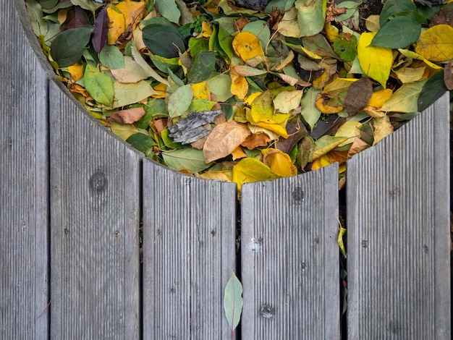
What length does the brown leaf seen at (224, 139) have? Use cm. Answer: about 8.1 centimeters
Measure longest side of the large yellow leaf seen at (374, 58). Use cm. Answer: about 9.2 centimeters
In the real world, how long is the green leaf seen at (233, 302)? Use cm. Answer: about 8.7 centimeters
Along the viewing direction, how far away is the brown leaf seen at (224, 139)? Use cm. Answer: about 99.0 centimeters
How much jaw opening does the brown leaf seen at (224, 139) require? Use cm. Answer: about 4.8 centimeters
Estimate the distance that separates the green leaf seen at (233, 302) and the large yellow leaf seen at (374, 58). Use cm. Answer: about 43.1 centimeters
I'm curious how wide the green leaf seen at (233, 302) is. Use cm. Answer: about 2.8 centimeters
